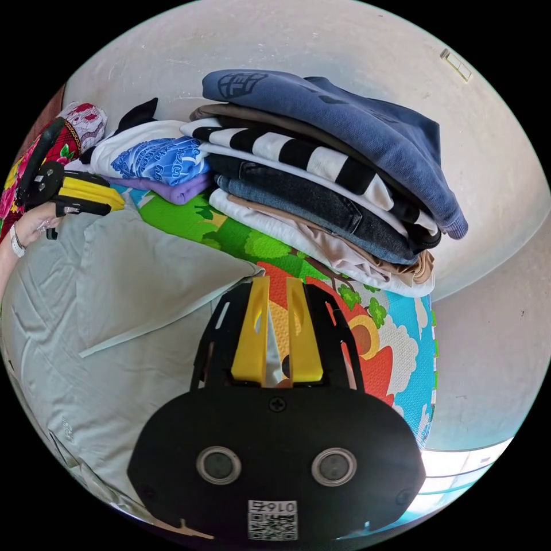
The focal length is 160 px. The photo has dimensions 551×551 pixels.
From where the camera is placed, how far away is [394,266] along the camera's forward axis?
0.284 m

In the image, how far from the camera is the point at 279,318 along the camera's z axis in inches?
9.81

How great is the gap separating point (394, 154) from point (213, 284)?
0.298 meters

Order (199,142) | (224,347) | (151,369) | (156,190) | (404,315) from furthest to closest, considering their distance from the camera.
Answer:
(404,315) → (156,190) → (199,142) → (151,369) → (224,347)

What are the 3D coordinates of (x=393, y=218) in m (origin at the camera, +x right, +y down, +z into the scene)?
(0.173, -0.089, 0.194)

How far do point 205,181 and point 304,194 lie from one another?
0.256m

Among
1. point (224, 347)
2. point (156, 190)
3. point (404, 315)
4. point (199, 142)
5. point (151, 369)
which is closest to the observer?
point (224, 347)

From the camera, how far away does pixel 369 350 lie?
260mm

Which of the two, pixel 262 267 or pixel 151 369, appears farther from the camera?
pixel 262 267

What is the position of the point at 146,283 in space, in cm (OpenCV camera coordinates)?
(-20.2, 0.6, 20.4)

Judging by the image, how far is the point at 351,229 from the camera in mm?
228

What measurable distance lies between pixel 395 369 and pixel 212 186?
0.596 metres

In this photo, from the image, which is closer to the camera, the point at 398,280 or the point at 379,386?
the point at 379,386

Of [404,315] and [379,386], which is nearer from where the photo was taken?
[379,386]

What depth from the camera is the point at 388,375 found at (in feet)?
0.793

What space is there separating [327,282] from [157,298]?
0.302 meters

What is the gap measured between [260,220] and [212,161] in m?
0.153

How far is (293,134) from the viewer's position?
0.182 m

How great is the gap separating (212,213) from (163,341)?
26.7 centimetres

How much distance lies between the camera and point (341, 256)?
267 mm

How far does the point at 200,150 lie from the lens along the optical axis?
22.1 cm

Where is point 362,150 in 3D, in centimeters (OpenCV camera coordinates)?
(10.4, -15.5, 14.3)

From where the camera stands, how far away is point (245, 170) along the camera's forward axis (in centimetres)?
22.6
